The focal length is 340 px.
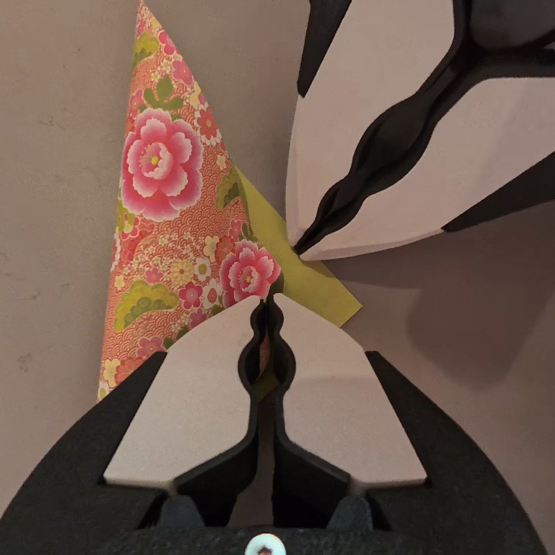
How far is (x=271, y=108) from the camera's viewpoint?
0.523 ft

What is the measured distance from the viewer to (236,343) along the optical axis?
3.80 inches

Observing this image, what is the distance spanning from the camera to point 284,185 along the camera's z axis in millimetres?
155

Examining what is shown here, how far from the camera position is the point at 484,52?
0.15 metres

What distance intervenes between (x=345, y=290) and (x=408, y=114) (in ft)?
0.27

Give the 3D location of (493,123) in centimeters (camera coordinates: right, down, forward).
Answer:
(5.3, -3.7, 9.1)

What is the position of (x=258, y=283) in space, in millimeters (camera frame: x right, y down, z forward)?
(-8, 4, 145)

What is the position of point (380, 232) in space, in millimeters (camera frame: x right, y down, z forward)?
(35, -14, 117)

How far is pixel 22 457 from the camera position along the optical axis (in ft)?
0.42

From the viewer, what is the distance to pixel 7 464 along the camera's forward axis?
0.13m

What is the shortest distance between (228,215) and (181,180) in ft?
0.07

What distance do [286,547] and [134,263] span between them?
0.10 metres

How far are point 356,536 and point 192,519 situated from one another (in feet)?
0.09

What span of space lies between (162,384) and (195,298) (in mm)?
46

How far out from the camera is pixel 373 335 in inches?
5.85

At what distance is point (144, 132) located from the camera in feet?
0.39

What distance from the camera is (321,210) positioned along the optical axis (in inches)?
4.86
